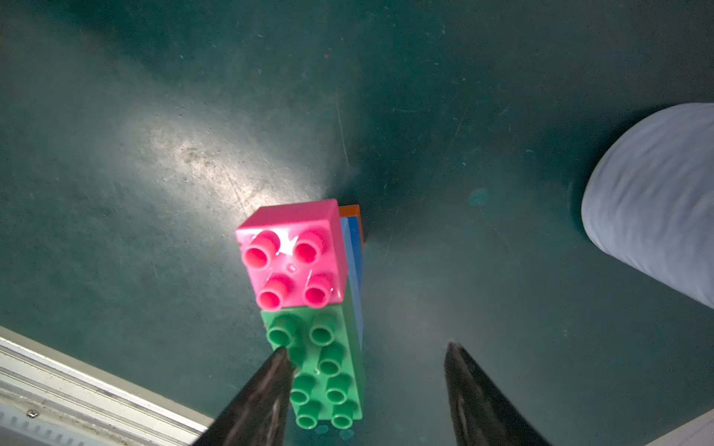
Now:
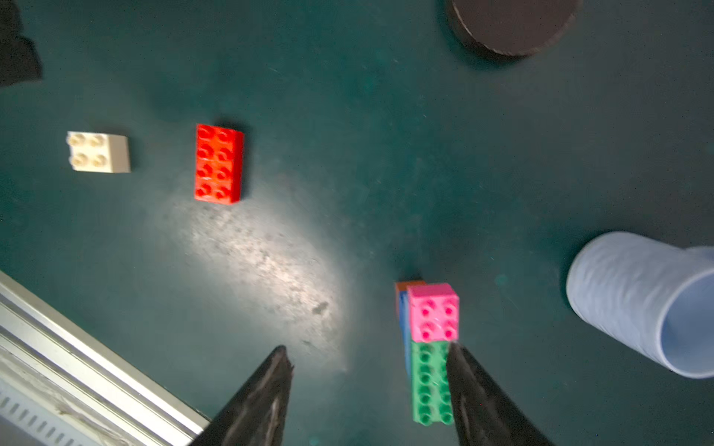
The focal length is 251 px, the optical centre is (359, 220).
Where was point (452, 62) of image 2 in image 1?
out of view
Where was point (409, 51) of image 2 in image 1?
out of view
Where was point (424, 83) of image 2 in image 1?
out of view
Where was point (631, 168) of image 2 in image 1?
out of view
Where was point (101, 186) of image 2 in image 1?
out of view
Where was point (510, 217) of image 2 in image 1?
[497, 88]
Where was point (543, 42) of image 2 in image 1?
out of view
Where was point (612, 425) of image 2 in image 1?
[620, 376]
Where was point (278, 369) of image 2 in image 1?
on the gripper
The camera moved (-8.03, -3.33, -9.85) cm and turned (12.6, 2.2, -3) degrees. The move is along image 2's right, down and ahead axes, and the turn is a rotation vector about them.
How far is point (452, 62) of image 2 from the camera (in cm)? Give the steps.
In image 1: out of view, so can't triangulate
Depth ≈ 24.5 cm
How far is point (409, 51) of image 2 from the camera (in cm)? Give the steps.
In image 1: out of view, so can't triangulate
Depth ≈ 24.3 cm
